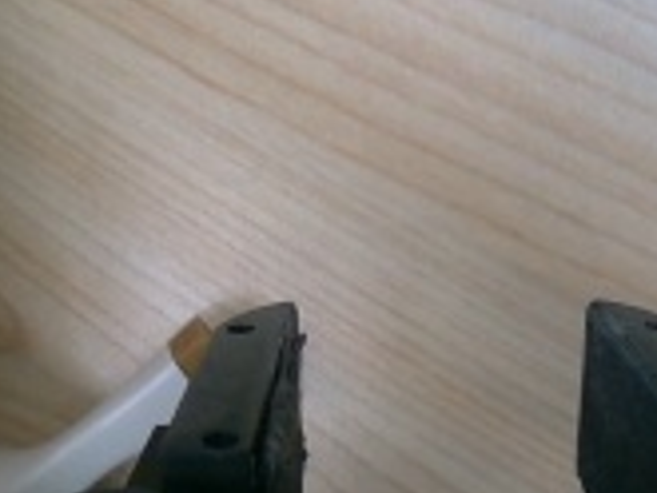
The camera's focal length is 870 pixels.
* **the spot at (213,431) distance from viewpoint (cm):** 7.4
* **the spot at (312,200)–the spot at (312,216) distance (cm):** 0.3
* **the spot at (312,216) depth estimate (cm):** 14.8
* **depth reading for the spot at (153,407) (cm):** 13.4
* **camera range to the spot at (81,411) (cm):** 15.5
